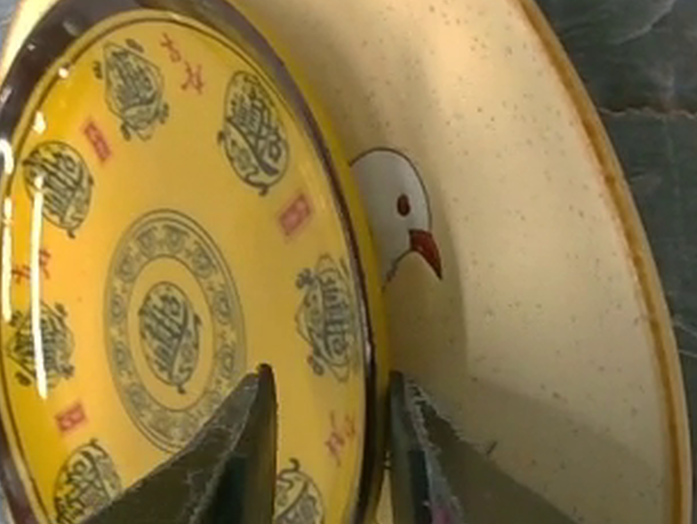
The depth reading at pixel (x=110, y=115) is 208mm.
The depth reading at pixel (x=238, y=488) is 99mm.
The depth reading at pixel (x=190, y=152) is 189mm.
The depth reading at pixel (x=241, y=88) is 170mm.
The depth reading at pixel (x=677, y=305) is 128mm.
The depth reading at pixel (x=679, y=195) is 127mm.
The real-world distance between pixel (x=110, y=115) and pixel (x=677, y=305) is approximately 136mm.
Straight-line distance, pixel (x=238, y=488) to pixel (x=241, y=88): 92mm.
